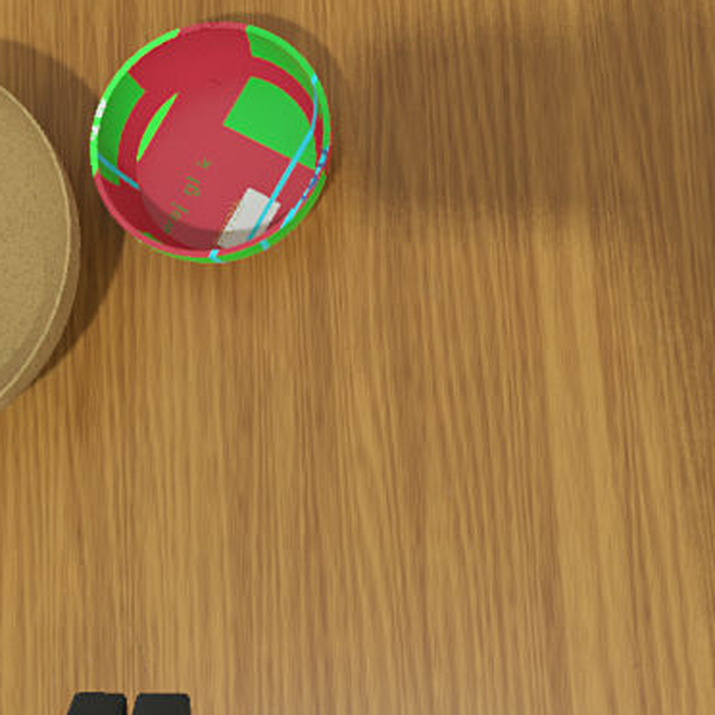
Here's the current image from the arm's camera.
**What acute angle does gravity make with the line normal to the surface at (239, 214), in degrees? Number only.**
0

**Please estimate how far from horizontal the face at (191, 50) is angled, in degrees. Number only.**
77

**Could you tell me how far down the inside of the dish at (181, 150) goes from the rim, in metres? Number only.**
0.022

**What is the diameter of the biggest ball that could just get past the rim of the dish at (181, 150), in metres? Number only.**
0.080

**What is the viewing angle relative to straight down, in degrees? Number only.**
14

